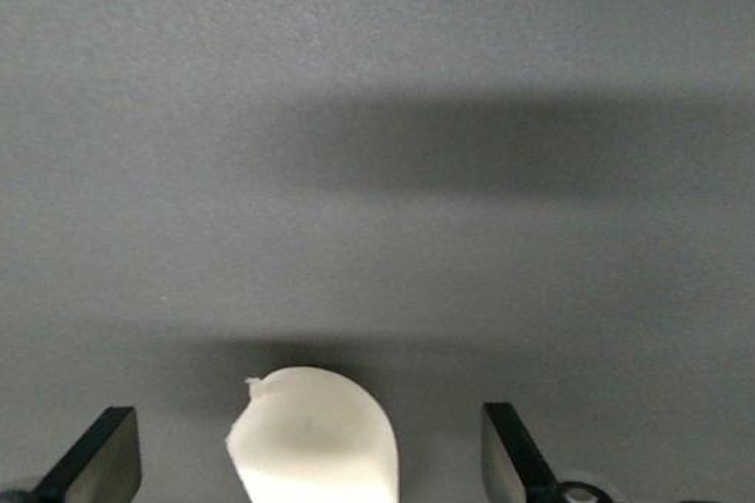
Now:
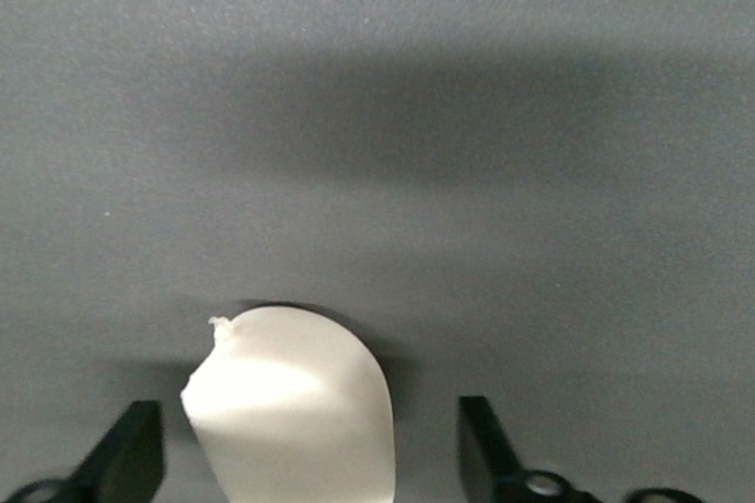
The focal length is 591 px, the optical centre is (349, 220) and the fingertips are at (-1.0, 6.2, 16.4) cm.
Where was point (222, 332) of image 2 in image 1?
[255, 389]
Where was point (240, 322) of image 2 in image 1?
[270, 381]
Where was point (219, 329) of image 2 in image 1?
[253, 387]
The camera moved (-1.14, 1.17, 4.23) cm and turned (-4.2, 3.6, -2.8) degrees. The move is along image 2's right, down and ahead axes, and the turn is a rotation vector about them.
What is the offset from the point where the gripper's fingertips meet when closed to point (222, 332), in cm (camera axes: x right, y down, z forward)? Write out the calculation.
Same point in image 1: (255, 389)
Lens distortion: small, but the parallax is too slight for a reliable depth
Depth by eye ≈ 14.9 cm
Right of the camera = (x − centre x) × depth ÷ focal length = (222 − 349) × 14.9 ÷ 591 = -3.2 cm
Down from the camera = (y − centre y) × depth ÷ focal length = (332 − 220) × 14.9 ÷ 591 = 2.8 cm
Offset = (right, down, depth) − fingertips = (-3.2, 2.8, 14.9) − (-1.0, 6.2, 16.4) = (-2.2, -3.4, -1.5) cm
Between the fingers? no
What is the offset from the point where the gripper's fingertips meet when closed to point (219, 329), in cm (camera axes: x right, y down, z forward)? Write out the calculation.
Same point in image 1: (253, 387)
Lens distortion: small, but the parallax is too slight for a reliable depth
Depth by eye ≈ 14.9 cm
Right of the camera = (x − centre x) × depth ÷ focal length = (219 − 349) × 14.9 ÷ 591 = -3.3 cm
Down from the camera = (y − centre y) × depth ÷ focal length = (329 − 220) × 14.9 ÷ 591 = 2.7 cm
Offset = (right, down, depth) − fingertips = (-3.3, 2.7, 14.9) − (-1.0, 6.2, 16.4) = (-2.3, -3.5, -1.5) cm
Between the fingers? no
